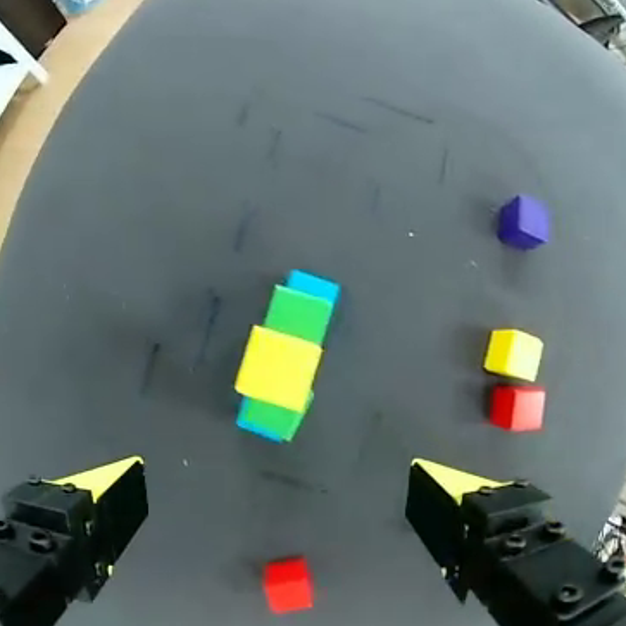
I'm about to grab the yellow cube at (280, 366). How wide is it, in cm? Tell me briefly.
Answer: Maybe 3.2 cm.
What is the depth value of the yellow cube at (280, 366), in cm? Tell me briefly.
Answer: Estimated at 15.9 cm.
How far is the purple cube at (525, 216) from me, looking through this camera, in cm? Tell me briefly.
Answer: About 21.3 cm.
